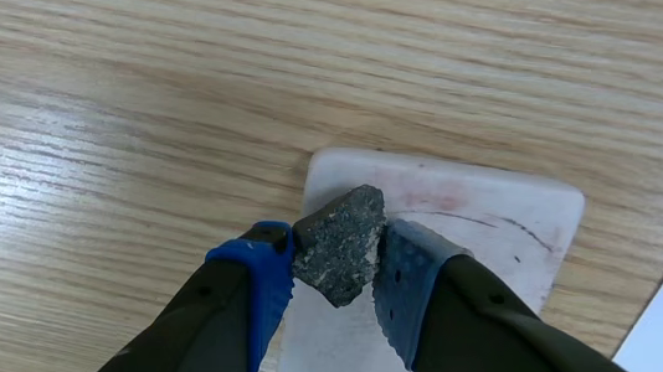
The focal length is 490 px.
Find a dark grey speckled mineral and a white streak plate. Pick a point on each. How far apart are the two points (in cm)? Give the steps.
Dark grey speckled mineral: pixel (338, 246), depth ≈ 12.6 cm
White streak plate: pixel (474, 227), depth ≈ 11.9 cm
Gap across the image ≈ 3.3 cm
Depth gap = 12.6 − 11.9 = 0.7 cm
Distance = √(gap across the image² + depth gap²) = √(3.3² + 0.7²) = 3.4 cm
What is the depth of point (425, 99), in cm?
11.3
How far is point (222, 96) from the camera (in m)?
0.12
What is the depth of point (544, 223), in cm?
11.6
